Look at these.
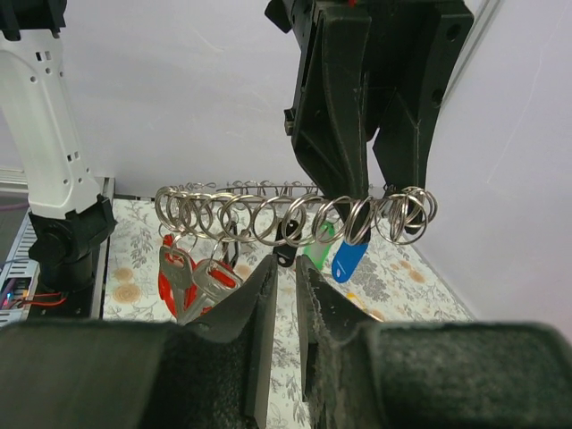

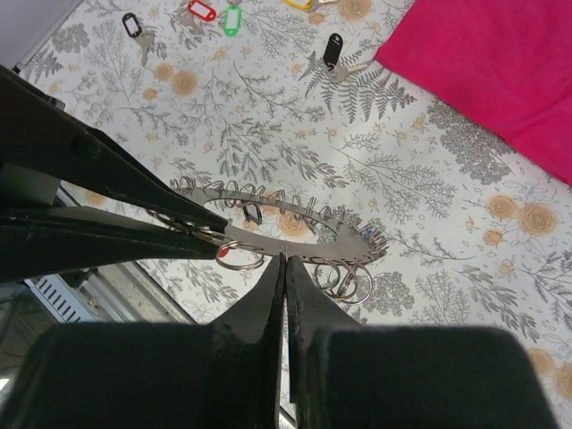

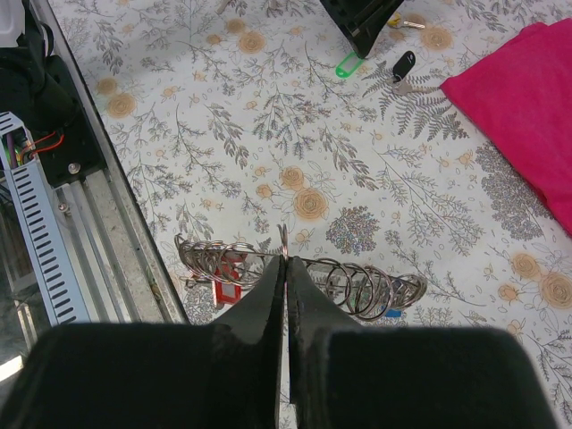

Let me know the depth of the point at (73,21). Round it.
~52 centimeters
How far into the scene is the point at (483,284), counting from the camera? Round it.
~38 centimeters
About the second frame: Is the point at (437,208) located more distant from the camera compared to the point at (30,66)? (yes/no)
no
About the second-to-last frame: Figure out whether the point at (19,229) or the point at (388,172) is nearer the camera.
the point at (19,229)
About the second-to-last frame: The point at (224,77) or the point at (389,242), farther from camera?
the point at (224,77)
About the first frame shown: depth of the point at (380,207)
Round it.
~15 centimeters
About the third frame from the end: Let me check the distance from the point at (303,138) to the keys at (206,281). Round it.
~11 centimeters
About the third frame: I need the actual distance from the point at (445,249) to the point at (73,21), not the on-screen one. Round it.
~61 centimeters
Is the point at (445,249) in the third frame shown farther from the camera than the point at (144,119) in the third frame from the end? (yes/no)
no
